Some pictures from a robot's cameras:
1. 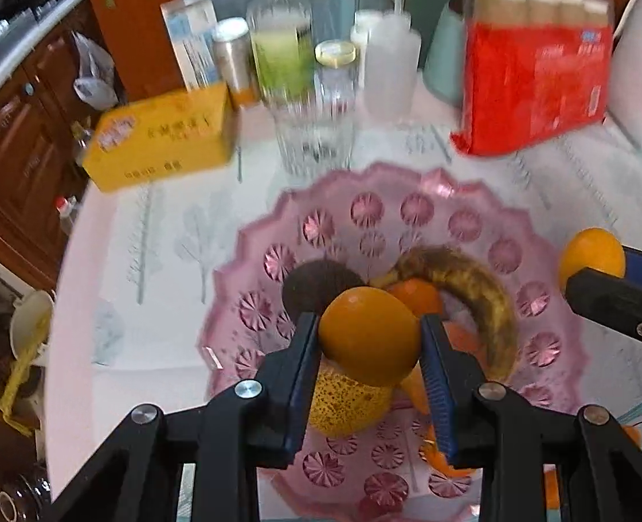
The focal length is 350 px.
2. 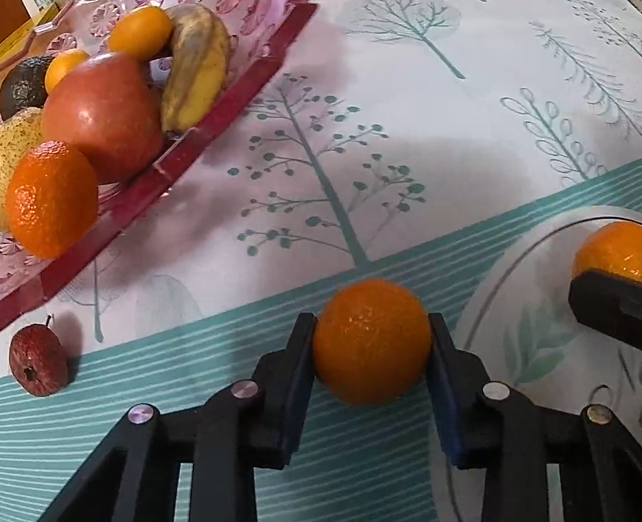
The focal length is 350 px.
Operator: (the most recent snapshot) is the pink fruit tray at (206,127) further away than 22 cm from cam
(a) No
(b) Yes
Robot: a
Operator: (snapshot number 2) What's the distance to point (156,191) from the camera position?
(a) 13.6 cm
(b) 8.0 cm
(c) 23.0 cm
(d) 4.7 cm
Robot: b
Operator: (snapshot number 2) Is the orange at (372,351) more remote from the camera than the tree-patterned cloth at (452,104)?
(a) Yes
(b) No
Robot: b
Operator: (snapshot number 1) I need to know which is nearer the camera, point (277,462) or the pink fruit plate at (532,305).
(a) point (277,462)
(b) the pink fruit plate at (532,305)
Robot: a
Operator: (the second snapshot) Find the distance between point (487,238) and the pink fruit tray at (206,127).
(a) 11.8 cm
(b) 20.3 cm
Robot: a
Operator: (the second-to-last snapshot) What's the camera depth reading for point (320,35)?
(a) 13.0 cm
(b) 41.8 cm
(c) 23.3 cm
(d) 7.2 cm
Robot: b
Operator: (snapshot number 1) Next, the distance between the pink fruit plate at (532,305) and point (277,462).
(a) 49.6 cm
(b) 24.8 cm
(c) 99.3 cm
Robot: b
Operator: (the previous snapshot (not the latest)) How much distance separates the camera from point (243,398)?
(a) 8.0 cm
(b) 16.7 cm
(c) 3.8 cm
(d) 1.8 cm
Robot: a
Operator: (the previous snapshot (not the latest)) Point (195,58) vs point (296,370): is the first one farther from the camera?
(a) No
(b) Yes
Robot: b
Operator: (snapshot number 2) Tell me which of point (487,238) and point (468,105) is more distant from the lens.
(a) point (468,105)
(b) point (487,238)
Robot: a
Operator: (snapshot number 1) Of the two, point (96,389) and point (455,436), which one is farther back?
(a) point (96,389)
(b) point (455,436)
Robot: a
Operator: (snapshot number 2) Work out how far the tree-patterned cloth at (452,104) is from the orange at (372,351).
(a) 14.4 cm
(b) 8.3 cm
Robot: a
